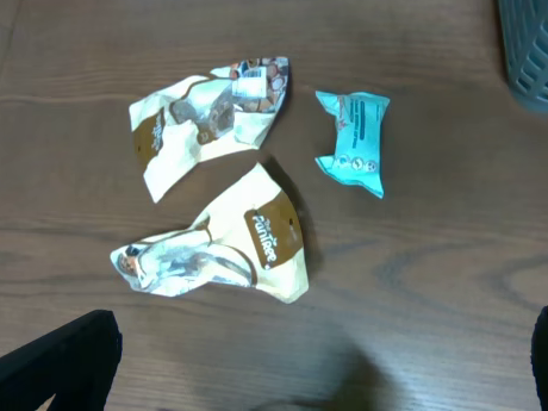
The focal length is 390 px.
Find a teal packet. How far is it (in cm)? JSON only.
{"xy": [350, 166], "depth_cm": 40.4}
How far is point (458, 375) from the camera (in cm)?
37.8
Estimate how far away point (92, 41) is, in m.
0.574
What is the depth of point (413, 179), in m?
0.433
